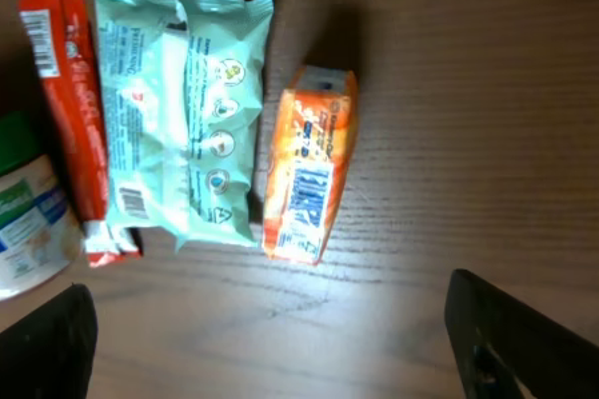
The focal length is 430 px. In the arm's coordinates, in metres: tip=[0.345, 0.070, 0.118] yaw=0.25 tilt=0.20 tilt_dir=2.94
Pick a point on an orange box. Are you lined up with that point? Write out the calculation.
Orange box: at (315, 119)
Where the gripper would land: (298, 181)
Error right in the image ~ 0.006 m
Error up in the image ~ 0.025 m
Image right, in the arm's axes = (cos(yaw), sin(yaw)) = (cos(0.25), sin(0.25)) = (0.969, 0.247)
Image up, in the arm's axes = (-sin(yaw), cos(yaw)) = (-0.247, 0.969)
Move = error right * image right + error up * image up = 0.006 * (0.969, 0.247) + 0.025 * (-0.247, 0.969) = (0.000, 0.026) m
New position = tip + move = (0.345, 0.070) + (0.000, 0.026) = (0.345, 0.096) m
Length of the move = sqrt(0.000**2 + 0.026**2) = 0.026 m
Lined up (within 0.02 m)? 0.026 >= 0.02, so no
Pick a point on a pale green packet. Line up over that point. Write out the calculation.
Pale green packet: at (182, 43)
Where the gripper would land: (298, 181)
Error right in the image ~ -0.053 m
Error up in the image ~ 0.049 m
Image right, in the arm's axes = (cos(yaw), sin(yaw)) = (cos(0.25), sin(0.25)) = (0.969, 0.247)
Image up, in the arm's axes = (-sin(yaw), cos(yaw)) = (-0.247, 0.969)
Move = error right * image right + error up * image up = -0.053 * (0.969, 0.247) + 0.049 * (-0.247, 0.969) = (-0.063, 0.034) m
New position = tip + move = (0.345, 0.070) + (-0.063, 0.034) = (0.282, 0.104) m
Length of the move = sqrt((-0.063)**2 + 0.034**2) = 0.072 m
Lined up to begin with (within 0.02 m)? 0.072 >= 0.02, so no
